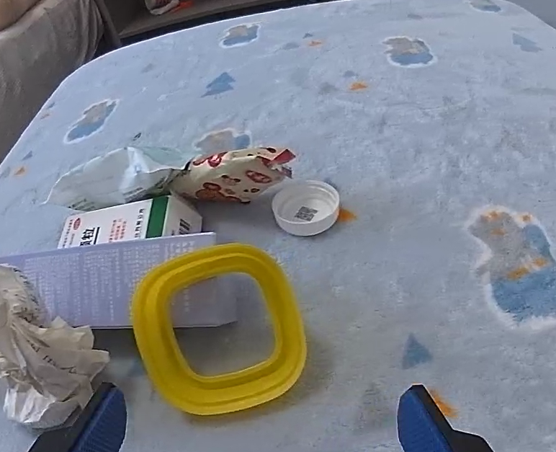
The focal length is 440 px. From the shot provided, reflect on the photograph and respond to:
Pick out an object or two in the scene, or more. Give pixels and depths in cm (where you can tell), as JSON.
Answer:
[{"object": "lavender box", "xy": [104, 276], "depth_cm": 21.1}, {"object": "white cap", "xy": [307, 207], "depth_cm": 27.7}, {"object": "yellow ring", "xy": [220, 337]}]

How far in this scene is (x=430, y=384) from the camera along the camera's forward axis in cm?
18.0

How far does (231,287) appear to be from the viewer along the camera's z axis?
0.715 ft

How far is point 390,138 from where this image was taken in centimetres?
31.9

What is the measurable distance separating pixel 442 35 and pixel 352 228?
1.093 ft

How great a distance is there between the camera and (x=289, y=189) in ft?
0.925

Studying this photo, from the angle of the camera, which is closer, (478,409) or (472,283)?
(478,409)

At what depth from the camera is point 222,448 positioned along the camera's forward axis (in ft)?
0.577

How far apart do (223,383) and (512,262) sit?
165mm

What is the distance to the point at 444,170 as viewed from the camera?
0.929 feet

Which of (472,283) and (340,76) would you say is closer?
(472,283)

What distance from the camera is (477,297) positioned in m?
0.208

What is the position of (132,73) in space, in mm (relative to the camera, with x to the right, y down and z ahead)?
(-186, -201, 529)

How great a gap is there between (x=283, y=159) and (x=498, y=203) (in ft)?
0.445

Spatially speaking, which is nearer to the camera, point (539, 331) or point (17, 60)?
point (539, 331)

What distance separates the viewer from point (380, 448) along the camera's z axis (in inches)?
6.44

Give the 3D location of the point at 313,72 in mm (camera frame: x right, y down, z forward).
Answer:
(36, -153, 422)

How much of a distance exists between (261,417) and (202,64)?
42.6cm
